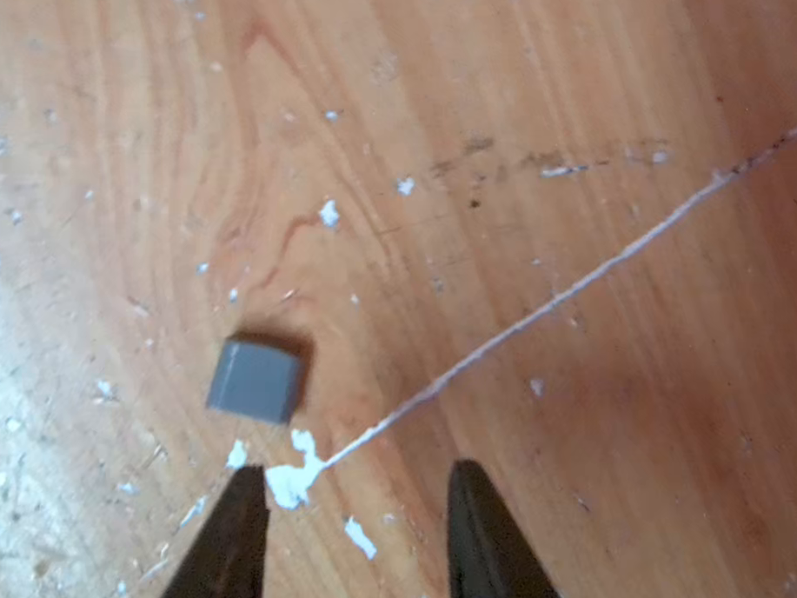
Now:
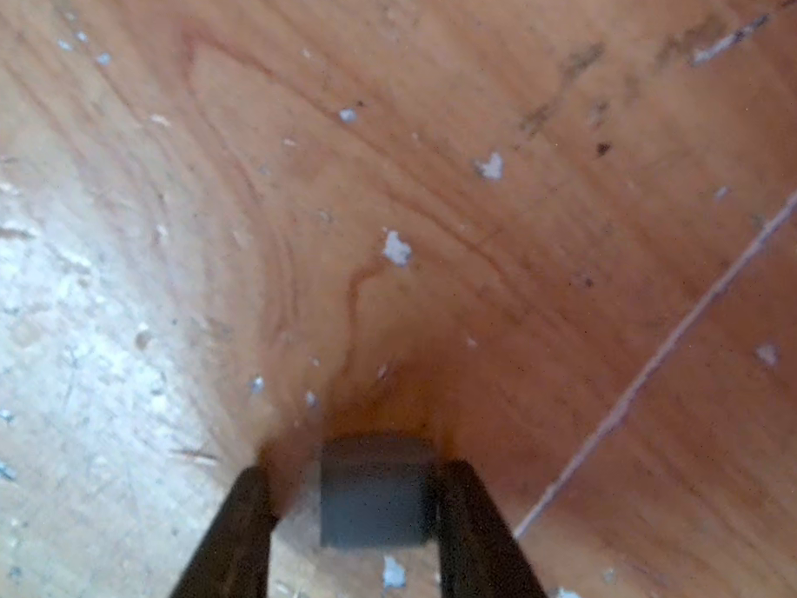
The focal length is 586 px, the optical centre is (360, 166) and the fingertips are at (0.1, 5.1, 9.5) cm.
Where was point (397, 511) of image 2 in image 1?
[264, 404]
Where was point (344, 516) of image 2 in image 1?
[226, 394]
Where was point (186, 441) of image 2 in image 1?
[134, 291]
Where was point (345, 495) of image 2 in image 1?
[234, 378]
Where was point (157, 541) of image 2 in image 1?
[76, 361]
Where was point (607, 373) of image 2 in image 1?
[432, 358]
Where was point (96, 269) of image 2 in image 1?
[132, 141]
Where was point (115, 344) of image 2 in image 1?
[118, 199]
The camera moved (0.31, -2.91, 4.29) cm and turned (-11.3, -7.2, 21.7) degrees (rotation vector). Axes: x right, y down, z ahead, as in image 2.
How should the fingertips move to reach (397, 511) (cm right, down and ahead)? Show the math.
In image 1: (264, 404)
Lens distortion: small
Without the rotation = (264, 404) rotated by (11.3, 7.2, -21.7) degrees = (408, 283)
Disparity in y = 283 - 511 = -228 px
Pixels from centre = 283 - 166 = 117 px
Depth = (focal length * move down - pixels from centre * move ahead) / disparity = (586 * (-2.91) - 117 * 4.29) / (-228) = (-1705.26 - 501.93) / (-228) = -2207.19 / (-228) = 9.7 cm
Right of the camera ≈ 0.6 cm
Down from the camera ≈ 5.3 cm
From the fingertips = (right, down, depth) - fingertips = (0.6, 5.3, 9.7) - (0.1, 5.1, 9.5) = (0.5, 0.2, 0.2) cm
Between the fingers? yes
